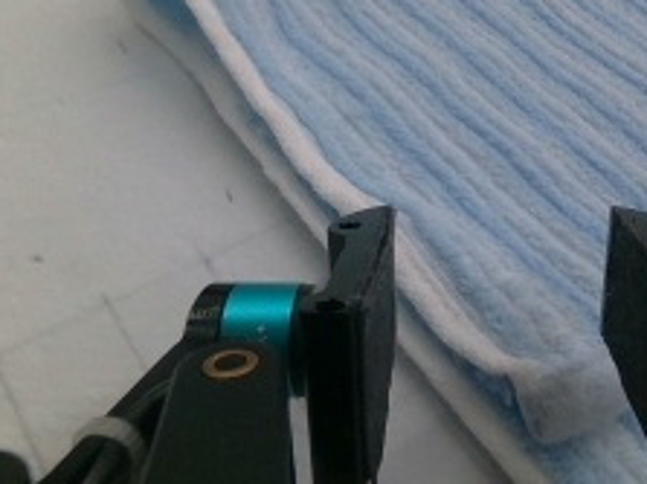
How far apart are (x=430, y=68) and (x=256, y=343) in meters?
0.127

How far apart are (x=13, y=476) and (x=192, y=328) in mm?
27

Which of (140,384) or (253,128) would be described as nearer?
(140,384)

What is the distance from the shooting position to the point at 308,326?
74 mm

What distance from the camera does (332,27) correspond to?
186mm

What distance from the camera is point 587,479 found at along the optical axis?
0.111 meters

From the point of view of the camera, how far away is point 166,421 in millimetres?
64

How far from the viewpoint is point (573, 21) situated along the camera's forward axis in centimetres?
19.9

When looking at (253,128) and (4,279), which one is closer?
(4,279)

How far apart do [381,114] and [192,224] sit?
0.188 feet

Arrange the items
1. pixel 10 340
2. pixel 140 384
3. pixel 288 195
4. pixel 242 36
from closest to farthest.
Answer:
pixel 140 384, pixel 10 340, pixel 288 195, pixel 242 36

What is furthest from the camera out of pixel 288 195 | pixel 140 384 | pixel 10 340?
pixel 288 195

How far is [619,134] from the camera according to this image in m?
0.170

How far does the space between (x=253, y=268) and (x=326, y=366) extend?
65 millimetres

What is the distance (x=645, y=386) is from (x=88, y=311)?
0.327ft

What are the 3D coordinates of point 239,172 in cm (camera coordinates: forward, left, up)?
(15.1, 1.9, 1.6)

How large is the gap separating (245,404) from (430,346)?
67 millimetres

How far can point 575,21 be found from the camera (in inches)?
7.82

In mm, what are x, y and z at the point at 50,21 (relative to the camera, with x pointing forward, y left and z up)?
(177, 69, 57)

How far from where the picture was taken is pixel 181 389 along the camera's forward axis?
0.224ft

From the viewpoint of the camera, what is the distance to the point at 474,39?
0.190 meters

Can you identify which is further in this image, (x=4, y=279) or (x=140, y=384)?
(x=4, y=279)

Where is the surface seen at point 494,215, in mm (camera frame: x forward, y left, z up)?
(147, -41, 6)
